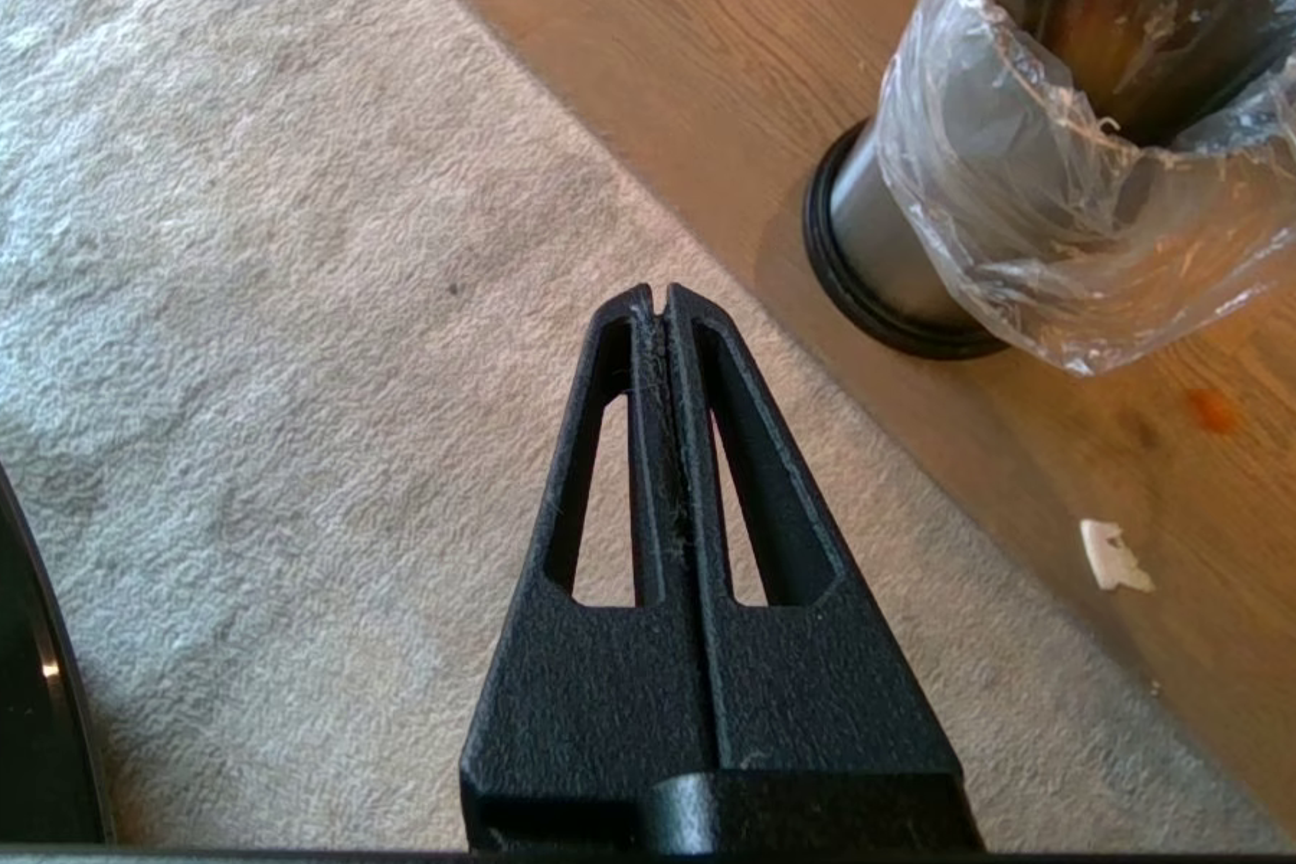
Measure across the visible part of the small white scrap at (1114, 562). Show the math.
True span ≈ 5.8 cm
Endpoints: (1093, 520), (1128, 588)
Apparent span = √((1128 - 1093)² + (588 - 520)²) = 76 px
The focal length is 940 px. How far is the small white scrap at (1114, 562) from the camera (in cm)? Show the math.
Distance = focal length · true span / apparent span = 940 · 5.8 / 76 = 71.7 cm
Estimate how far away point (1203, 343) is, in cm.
80.2
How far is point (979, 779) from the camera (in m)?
0.684
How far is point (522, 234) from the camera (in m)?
0.813
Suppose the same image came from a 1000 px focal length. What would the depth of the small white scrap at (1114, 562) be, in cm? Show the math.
Distance = focal length · true span / apparent span = 1000 · 5.8 / 76 = 76.3 cm
